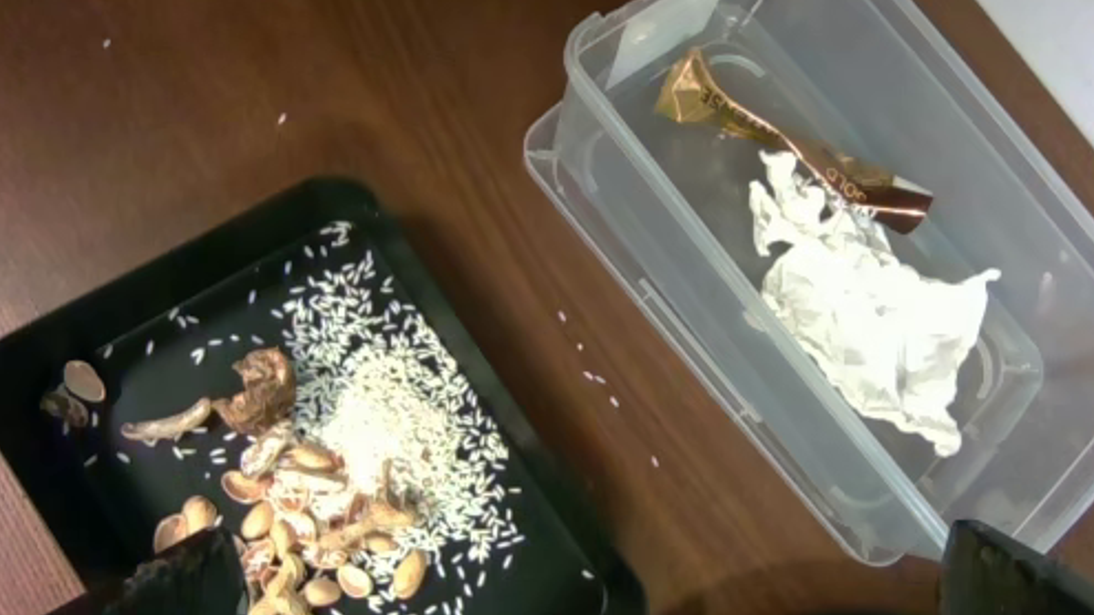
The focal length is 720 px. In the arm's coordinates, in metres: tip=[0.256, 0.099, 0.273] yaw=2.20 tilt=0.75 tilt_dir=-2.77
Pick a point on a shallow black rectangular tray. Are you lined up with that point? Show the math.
Shallow black rectangular tray: pixel (102, 498)
Spot straight below the gripper: (462, 521)
Offset right in the image ≈ -0.164 m
Offset up in the image ≈ 0.008 m
Image right, in the arm's axes = (cos(yaw), sin(yaw)) = (cos(2.20), sin(2.20)) = (-0.589, 0.808)
Image up, in the arm's axes = (-sin(yaw), cos(yaw)) = (-0.808, -0.589)
Move = offset right × image right + offset up × image up = -0.164 × (-0.589, 0.808) + 0.008 × (-0.808, -0.589) = (0.090, -0.137) m
New position = tip + move = (0.256, 0.099) + (0.090, -0.137) = (0.346, -0.038) m
Length of the move = √(0.090² + (-0.137)²) = 0.164 m
Lined up (within 0.02 m)? 0.164 ≥ 0.02, so no
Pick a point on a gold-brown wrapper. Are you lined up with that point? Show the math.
Gold-brown wrapper: pixel (692, 100)
Spot straight below the gripper: (462, 521)
Offset right in the image ≈ 0.118 m
Offset up in the image ≈ 0.241 m
Image right, in the arm's axes = (cos(yaw), sin(yaw)) = (cos(2.20), sin(2.20)) = (-0.589, 0.808)
Image up, in the arm's axes = (-sin(yaw), cos(yaw)) = (-0.808, -0.589)
Move = offset right × image right + offset up × image up = 0.118 × (-0.589, 0.808) + 0.241 × (-0.808, -0.589) = (-0.264, -0.047) m
New position = tip + move = (0.256, 0.099) + (-0.264, -0.047) = (-0.008, 0.052) m
Length of the move = √((-0.264)² + (-0.047)²) = 0.268 m
Lined up (within 0.02 m)? 0.268 ≥ 0.02, so no
